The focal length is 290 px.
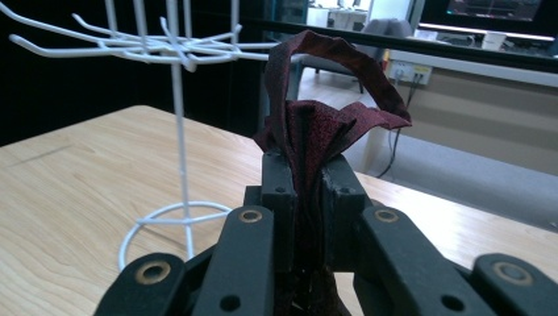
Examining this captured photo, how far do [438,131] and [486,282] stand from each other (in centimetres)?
147.1

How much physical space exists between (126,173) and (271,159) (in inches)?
15.23

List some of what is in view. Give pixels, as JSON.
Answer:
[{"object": "hair tie", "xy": [329, 98]}, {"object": "rack", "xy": [178, 131]}]

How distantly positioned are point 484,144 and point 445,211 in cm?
112.3

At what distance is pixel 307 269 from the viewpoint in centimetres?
9.4

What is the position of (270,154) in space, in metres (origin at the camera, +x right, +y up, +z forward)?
(-0.003, 0.001, 0.099)

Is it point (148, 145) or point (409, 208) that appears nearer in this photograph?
point (409, 208)

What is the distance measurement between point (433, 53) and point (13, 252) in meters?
1.26

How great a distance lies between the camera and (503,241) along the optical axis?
0.35 metres

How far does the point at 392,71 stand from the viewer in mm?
1304

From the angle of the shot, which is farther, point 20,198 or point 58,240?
point 20,198

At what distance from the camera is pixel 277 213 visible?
0.08 meters

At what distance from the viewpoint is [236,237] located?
0.212ft

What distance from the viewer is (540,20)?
1.30 metres

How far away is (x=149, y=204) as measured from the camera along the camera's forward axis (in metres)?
0.36

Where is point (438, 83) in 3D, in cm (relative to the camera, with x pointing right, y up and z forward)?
(70.8, 33.0, 124.7)

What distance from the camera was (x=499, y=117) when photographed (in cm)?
120.0

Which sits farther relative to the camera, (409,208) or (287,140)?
(409,208)
